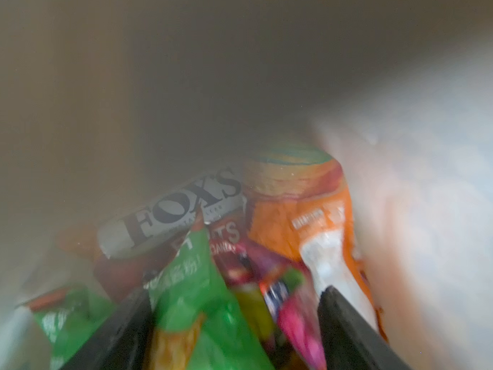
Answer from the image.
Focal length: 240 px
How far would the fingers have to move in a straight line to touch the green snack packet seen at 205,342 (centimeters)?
1.6 centimeters
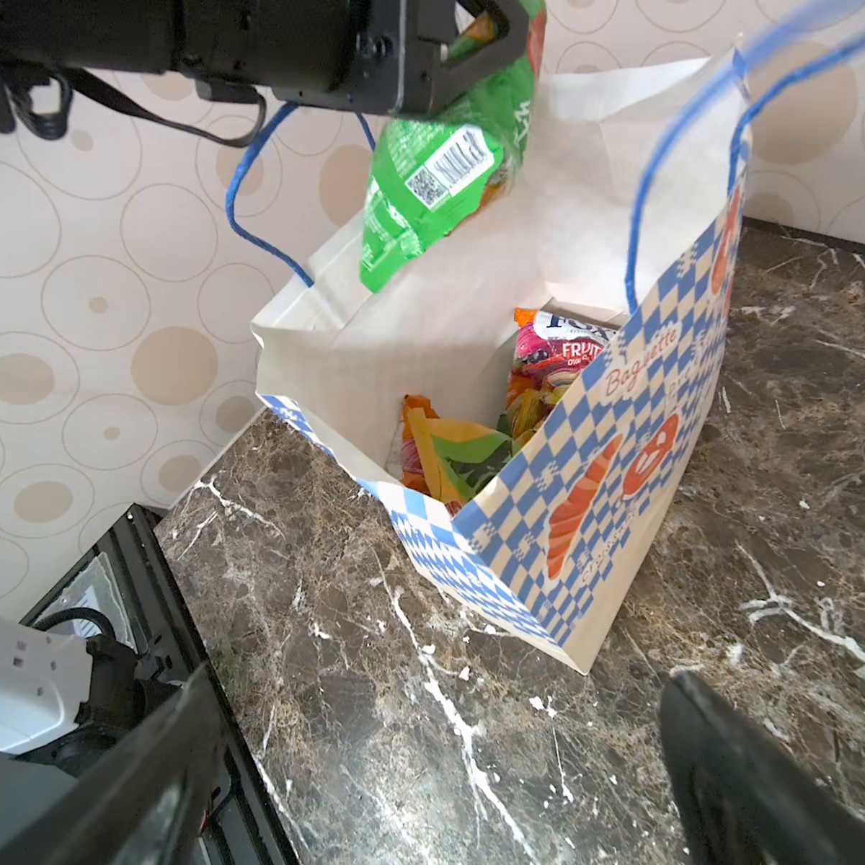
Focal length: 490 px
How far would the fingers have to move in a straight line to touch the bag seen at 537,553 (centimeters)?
14.7 centimeters
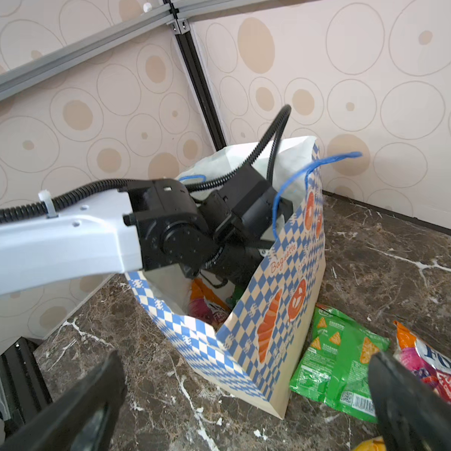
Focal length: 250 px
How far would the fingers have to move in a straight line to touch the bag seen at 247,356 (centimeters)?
16.5 centimeters
